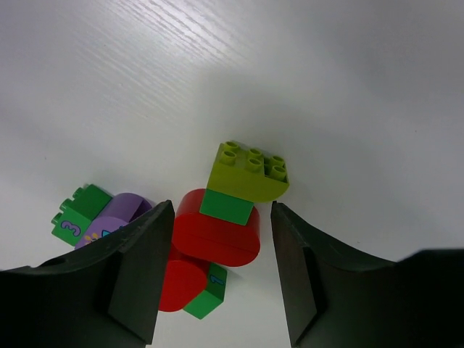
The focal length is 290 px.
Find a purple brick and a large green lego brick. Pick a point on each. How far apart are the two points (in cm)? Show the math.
Purple brick: pixel (126, 206), depth ~ 20.5 cm
Large green lego brick: pixel (71, 222), depth ~ 19.6 cm
Gap in the image plane ~ 3.7 cm
Depth gap = 20.5 - 19.6 = 0.9 cm
Distance = sqrt(gap in the image plane**2 + depth gap**2) = sqrt(3.7**2 + 0.9**2) = 3.8 cm
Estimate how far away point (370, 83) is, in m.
0.168
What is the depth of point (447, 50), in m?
0.157
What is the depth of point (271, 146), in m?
0.192
